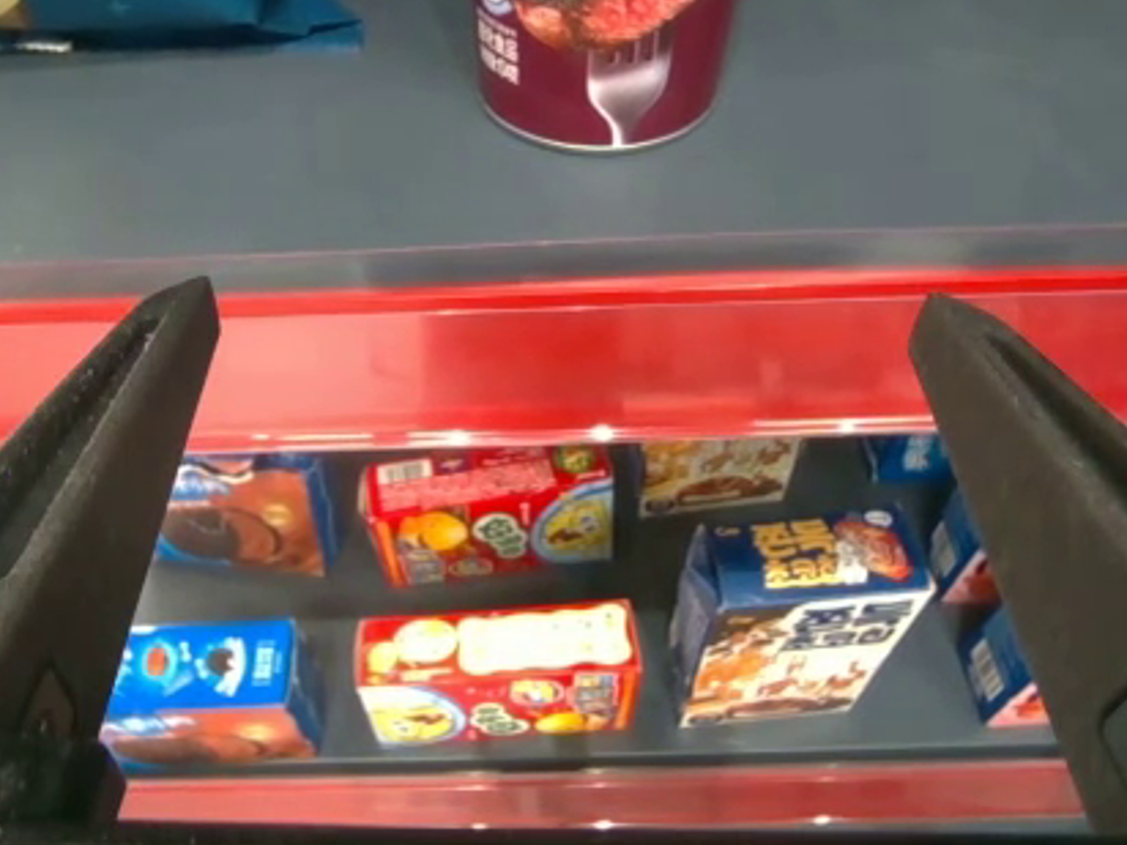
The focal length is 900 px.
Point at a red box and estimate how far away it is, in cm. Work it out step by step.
Location: (526, 671)
Endpoints: (356, 684), (640, 663)
Size in pixels = √((640 - 356)² + (684 - 663)²) = 285 px
Actual size ≈ 14.4 cm
Distance from the camera = focal length × actual size / size in pixels = 900 × 14.4 / 285 = 45.5 cm
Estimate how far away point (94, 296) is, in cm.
20.4
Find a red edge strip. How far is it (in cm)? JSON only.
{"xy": [707, 354], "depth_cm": 20.6}
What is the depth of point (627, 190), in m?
0.21
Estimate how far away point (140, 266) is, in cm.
20.2
